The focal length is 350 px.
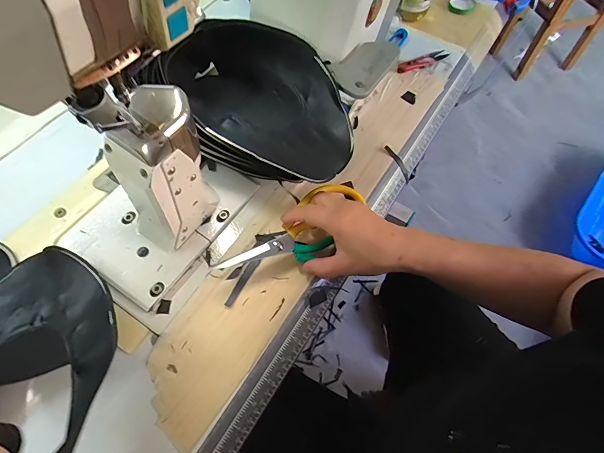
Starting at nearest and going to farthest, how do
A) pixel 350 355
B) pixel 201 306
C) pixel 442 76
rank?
pixel 201 306
pixel 442 76
pixel 350 355

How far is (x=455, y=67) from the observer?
584 millimetres

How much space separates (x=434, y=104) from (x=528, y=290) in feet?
1.05

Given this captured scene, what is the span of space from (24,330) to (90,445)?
5.05 inches

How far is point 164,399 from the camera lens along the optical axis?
0.34 m

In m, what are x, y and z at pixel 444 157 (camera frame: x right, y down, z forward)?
(0.609, -0.295, 1.487)

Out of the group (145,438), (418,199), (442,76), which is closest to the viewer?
(145,438)

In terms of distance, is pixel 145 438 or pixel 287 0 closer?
pixel 145 438

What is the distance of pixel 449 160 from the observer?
1.49 metres

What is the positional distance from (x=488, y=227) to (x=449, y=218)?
152 mm

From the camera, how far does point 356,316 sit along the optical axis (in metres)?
1.13

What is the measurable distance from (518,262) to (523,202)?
1.38 meters

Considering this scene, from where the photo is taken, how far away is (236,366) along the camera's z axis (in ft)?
1.17

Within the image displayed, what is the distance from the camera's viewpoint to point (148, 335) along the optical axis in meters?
0.37

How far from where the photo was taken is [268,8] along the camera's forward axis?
1.353 feet

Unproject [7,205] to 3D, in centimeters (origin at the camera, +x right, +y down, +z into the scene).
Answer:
(-38.8, -2.8, 45.9)

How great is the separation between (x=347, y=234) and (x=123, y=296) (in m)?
0.25

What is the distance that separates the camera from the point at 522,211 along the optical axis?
1.54 metres

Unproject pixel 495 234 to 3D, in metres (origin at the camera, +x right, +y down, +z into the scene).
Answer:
(0.741, 0.030, 1.333)

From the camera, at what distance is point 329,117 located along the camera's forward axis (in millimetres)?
414

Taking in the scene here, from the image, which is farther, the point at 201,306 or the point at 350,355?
the point at 350,355

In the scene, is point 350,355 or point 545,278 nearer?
point 545,278

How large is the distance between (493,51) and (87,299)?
2.04m
